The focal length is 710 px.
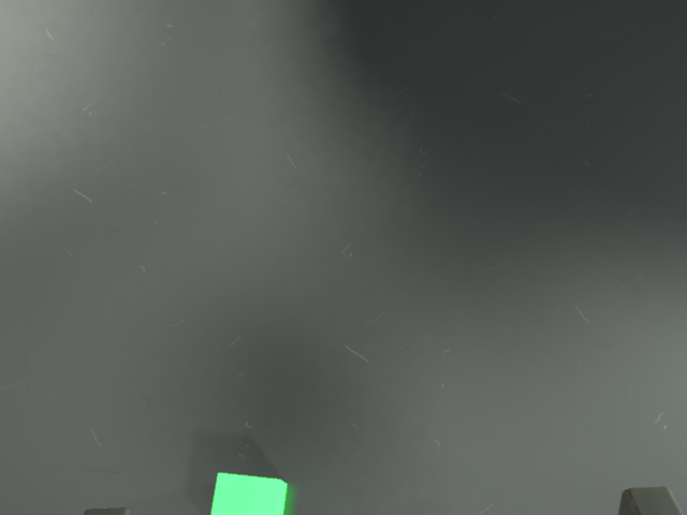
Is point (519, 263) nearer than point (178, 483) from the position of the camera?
No

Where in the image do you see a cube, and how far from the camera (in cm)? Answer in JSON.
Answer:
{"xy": [248, 496], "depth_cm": 28.1}

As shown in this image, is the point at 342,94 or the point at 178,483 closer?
the point at 178,483

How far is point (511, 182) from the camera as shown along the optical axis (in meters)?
0.357

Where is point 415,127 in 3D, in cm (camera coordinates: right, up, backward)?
(3.8, 6.8, -37.1)

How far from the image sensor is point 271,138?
0.371m

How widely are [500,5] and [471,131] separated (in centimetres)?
8.5

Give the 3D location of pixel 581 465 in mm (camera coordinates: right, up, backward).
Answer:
(103, -90, -306)

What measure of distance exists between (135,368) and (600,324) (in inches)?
8.51

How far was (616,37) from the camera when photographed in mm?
389

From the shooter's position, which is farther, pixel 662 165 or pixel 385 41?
pixel 385 41

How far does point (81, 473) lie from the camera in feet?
1.018

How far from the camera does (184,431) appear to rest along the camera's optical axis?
31.6cm

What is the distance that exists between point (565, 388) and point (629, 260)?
7.3cm

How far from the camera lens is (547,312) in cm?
33.2

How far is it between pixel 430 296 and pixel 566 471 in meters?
0.097

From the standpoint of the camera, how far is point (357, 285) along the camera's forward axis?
33.9 centimetres

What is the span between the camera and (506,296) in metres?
0.335
